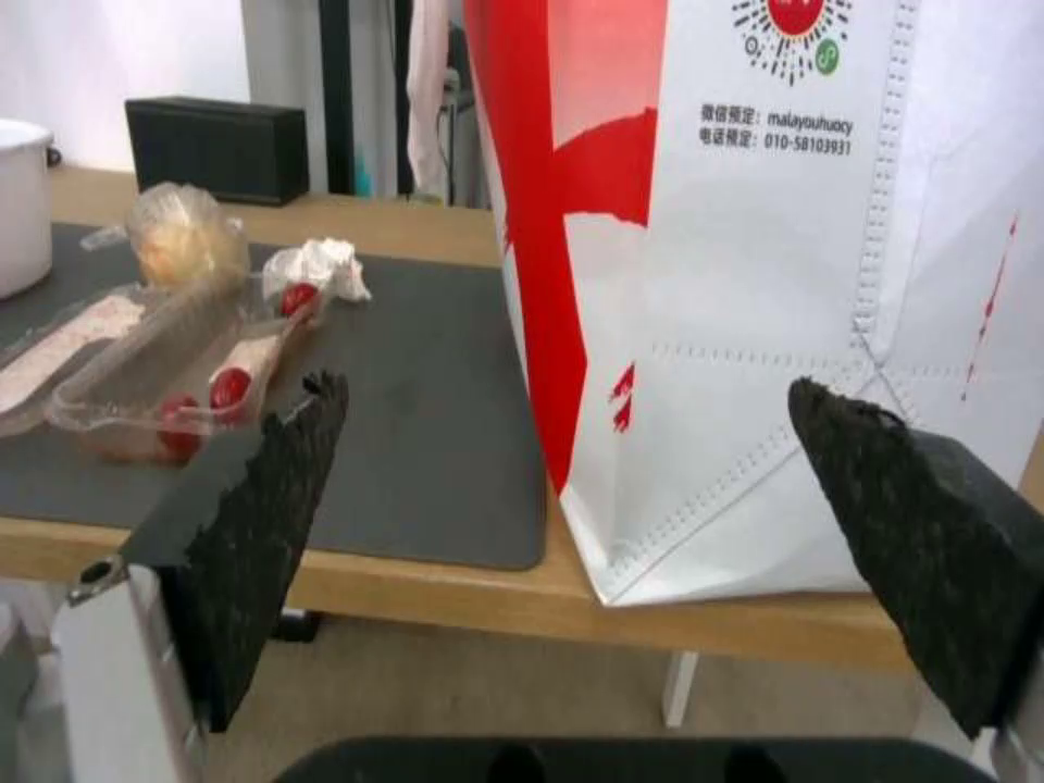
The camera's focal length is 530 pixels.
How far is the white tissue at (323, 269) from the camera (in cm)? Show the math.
True size: about 8.9 cm
Edges: (265, 266), (362, 271)
Size in pixels = sqrt((362 - 265)^2 + (271 - 266)^2) = 97 px
Depth = focal length * true size / size in pixels = 530 * 8.9 / 97 = 48.6 cm
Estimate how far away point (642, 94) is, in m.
0.195
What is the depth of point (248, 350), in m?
0.386
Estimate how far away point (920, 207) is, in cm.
20.3
